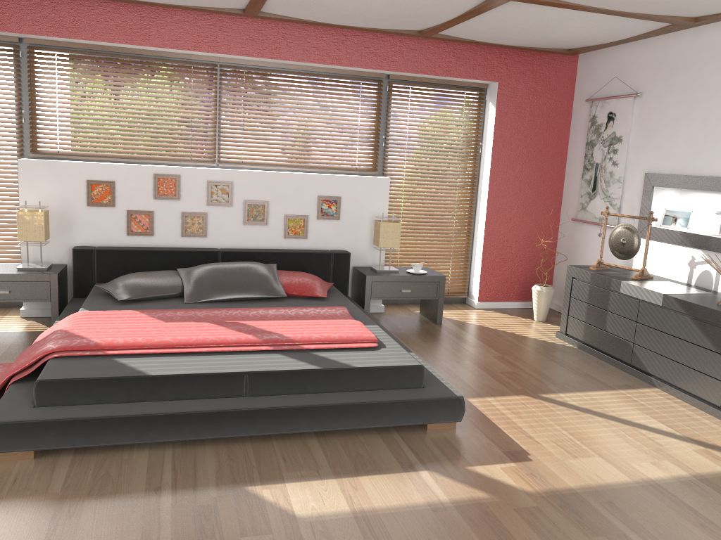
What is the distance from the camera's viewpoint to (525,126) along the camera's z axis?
19.0ft

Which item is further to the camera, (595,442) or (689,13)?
(689,13)

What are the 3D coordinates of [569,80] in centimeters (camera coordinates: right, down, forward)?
(195, -177, 582)

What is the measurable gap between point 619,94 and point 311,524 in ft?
14.7

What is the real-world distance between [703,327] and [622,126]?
2144mm

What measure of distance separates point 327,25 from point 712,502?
4069mm

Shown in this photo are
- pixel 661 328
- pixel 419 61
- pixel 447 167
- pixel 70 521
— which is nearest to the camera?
pixel 70 521

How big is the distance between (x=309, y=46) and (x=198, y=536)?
4.03m

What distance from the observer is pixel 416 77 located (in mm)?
5575

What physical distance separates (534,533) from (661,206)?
344 centimetres

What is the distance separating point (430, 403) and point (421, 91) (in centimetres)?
346

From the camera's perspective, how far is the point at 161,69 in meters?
5.01

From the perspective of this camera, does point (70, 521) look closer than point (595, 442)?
Yes

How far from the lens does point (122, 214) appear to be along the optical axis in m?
4.87

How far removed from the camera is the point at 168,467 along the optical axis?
2.68m

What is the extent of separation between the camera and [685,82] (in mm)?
4577

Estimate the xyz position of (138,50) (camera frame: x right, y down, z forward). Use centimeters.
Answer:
(-175, -173, 492)

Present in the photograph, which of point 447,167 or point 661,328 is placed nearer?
point 661,328

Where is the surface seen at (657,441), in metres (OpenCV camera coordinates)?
(1.54, 0.89, 3.23)

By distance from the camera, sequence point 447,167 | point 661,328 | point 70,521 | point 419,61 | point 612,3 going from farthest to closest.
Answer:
point 447,167 → point 419,61 → point 661,328 → point 612,3 → point 70,521

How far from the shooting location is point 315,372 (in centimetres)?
310

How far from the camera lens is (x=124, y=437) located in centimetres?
274

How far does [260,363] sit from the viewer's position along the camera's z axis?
10.3 ft
